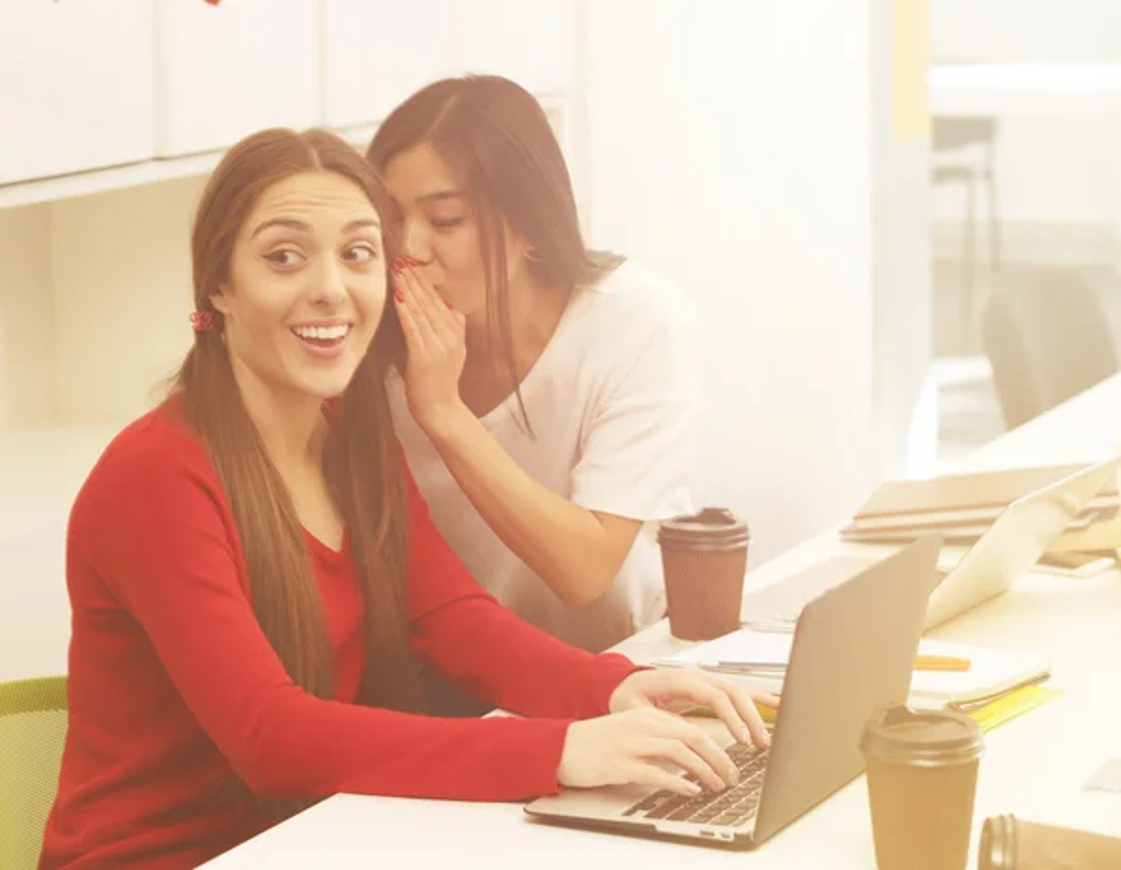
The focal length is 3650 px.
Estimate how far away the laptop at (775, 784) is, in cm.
266.1
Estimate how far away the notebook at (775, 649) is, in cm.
295.3
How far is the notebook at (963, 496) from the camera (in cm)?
342.0
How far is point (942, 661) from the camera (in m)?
2.94
